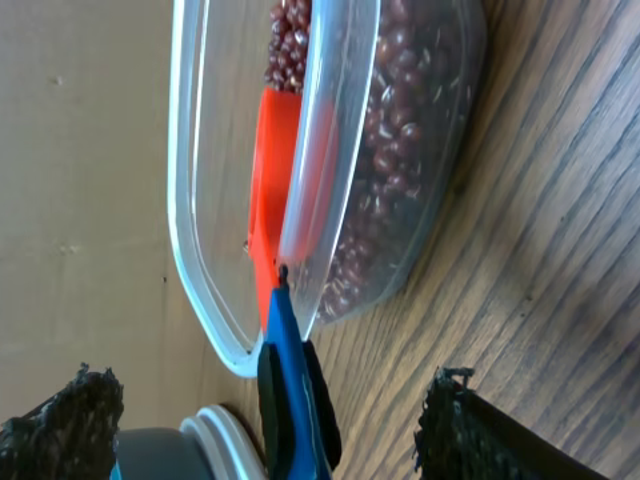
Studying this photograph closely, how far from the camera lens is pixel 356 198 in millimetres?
141

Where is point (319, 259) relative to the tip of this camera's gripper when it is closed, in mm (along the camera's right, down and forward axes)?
(9, -29, 19)

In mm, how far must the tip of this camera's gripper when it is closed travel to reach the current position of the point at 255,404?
263

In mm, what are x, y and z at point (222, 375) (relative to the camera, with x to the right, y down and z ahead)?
(-92, 127, 399)

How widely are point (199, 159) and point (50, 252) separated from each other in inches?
14.68

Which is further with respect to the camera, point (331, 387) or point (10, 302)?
point (10, 302)

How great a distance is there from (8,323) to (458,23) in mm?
571

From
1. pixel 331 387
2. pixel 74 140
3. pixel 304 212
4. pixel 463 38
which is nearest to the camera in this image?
pixel 304 212

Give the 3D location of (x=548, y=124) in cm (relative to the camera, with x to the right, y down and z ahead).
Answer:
(6.6, -3.3, 13.1)

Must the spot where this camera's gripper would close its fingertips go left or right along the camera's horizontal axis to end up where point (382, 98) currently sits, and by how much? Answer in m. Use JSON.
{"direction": "right", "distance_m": 0.027}

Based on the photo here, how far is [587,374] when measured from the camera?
0.13 metres

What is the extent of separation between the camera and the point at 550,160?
0.13 metres

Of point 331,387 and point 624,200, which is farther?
point 331,387

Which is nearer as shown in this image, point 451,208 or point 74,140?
point 451,208

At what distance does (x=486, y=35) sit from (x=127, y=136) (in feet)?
1.34

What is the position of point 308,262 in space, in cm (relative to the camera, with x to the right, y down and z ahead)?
(-0.3, 0.6, 11.4)

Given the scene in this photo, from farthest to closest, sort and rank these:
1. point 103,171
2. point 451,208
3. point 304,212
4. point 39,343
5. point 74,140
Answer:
point 39,343 > point 103,171 > point 74,140 > point 451,208 > point 304,212

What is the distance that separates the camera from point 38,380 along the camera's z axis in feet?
1.80

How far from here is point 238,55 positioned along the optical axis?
0.18 metres

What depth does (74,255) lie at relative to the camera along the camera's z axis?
0.48 metres

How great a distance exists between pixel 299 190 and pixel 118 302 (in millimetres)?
528

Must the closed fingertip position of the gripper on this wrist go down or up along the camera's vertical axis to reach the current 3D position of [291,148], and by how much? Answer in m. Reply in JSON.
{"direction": "up", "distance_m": 0.064}

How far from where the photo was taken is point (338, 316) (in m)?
0.17

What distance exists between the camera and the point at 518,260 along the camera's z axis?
14.4 cm

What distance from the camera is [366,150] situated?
0.436ft

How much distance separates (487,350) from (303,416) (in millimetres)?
100

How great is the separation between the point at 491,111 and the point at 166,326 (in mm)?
534
